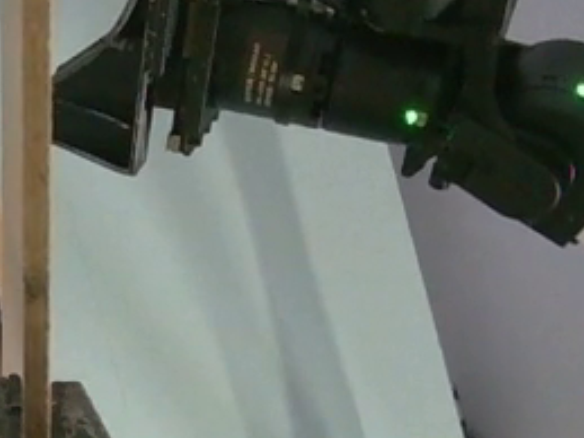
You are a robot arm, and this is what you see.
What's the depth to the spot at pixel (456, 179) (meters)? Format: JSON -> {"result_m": 0.471}
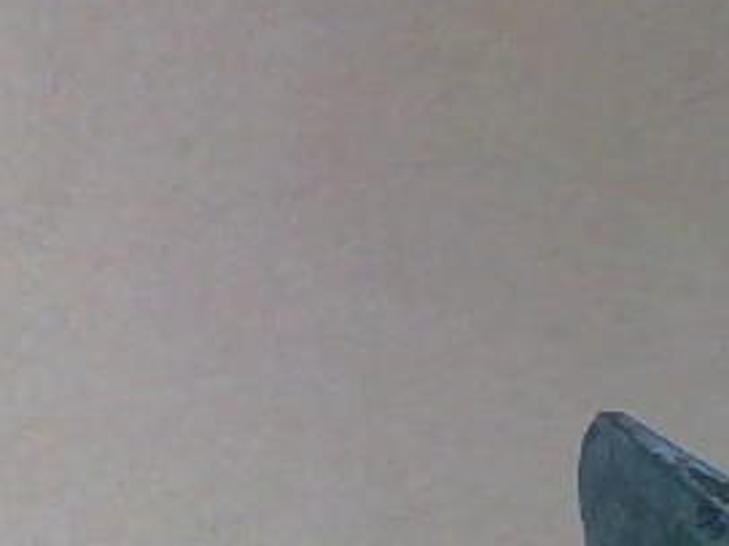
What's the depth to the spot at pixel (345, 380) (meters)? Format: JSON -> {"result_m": 0.207}
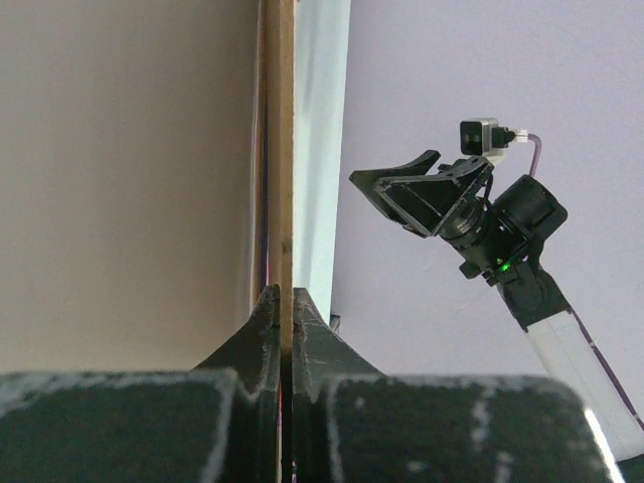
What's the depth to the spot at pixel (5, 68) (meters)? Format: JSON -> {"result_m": 0.155}
